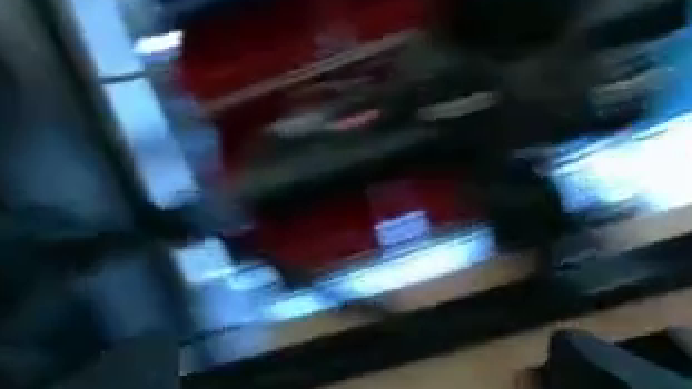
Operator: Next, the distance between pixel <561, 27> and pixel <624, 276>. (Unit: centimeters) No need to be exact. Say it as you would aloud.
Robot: Twenty-nine centimetres
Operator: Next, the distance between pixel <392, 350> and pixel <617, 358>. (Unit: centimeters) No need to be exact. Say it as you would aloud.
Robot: Sixty-six centimetres
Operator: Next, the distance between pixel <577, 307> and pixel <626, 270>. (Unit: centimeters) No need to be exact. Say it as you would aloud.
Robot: Seven centimetres
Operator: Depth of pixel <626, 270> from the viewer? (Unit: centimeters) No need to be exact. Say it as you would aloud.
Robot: Seventy-three centimetres
